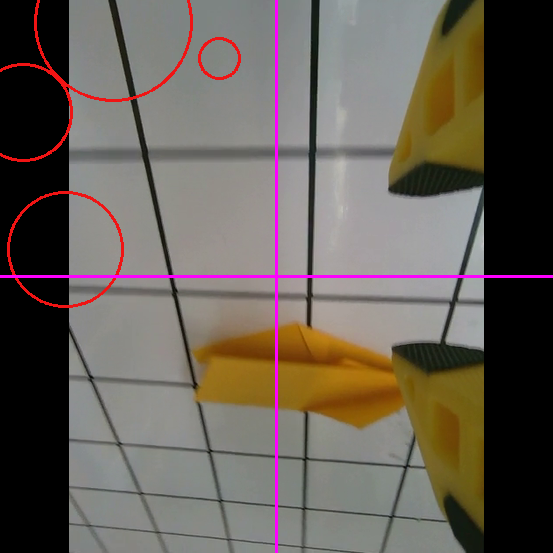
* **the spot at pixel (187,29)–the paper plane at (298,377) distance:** 9 inches
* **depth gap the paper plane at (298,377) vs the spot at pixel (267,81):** 3 inches
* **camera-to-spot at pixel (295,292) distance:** 10 inches
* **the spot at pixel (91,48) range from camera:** 7 inches
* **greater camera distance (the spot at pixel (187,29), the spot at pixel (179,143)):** the spot at pixel (179,143)
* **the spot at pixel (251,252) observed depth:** 9 inches
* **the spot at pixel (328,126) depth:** 7 inches
